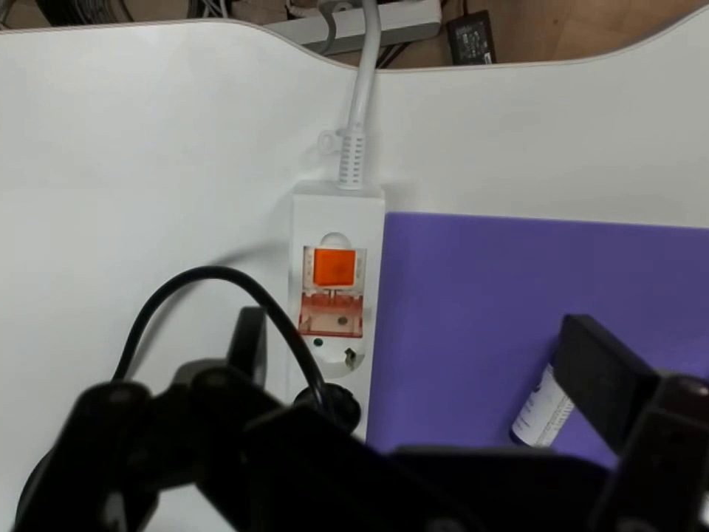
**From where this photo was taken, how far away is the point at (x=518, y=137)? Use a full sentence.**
Measured from the camera, the point at (x=518, y=137) is 31 cm away.

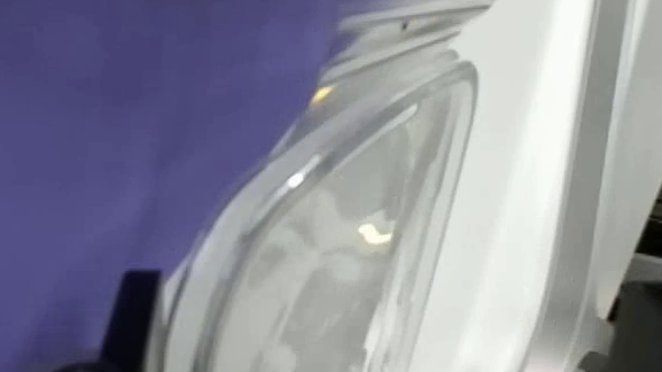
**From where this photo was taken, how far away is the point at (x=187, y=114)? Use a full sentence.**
Measured from the camera, the point at (x=187, y=114) is 20 cm away.

